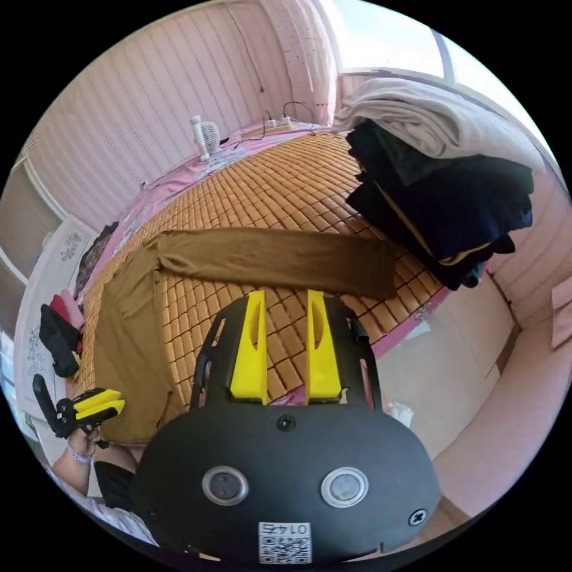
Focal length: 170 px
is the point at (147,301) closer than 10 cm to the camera No
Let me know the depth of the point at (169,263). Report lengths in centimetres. That's 35.2 cm.
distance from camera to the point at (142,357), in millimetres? 255 mm from the camera.
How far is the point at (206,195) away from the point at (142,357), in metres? 0.537 m
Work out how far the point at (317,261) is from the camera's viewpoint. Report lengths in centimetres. 25.9 cm or so.
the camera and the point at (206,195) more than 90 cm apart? No
